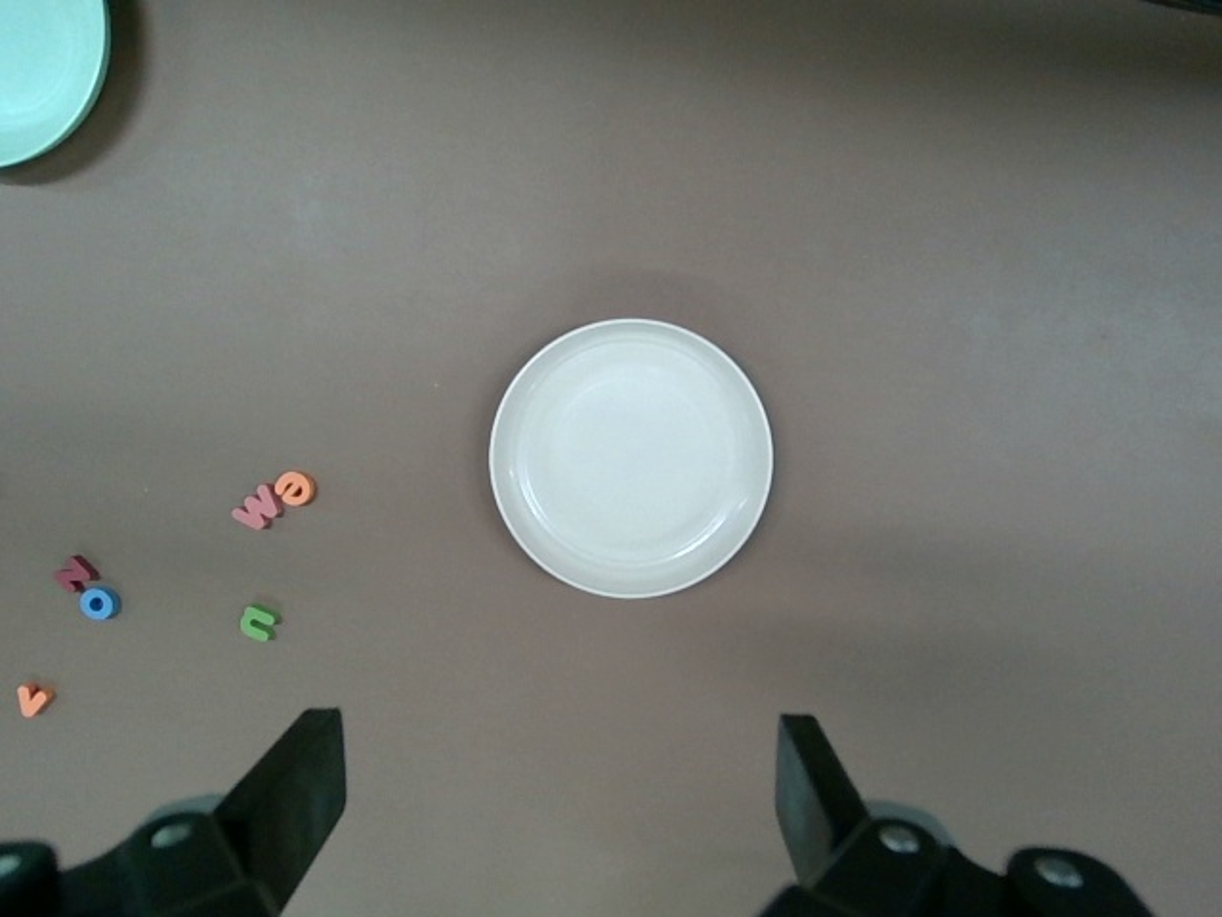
Say the depth of the beige plate.
A: 45.4 inches
B: 21.2 inches
Answer:
B: 21.2 inches
Across, is the beige plate bigger than 6 inches?
A: Yes
B: No
Answer:
A: Yes
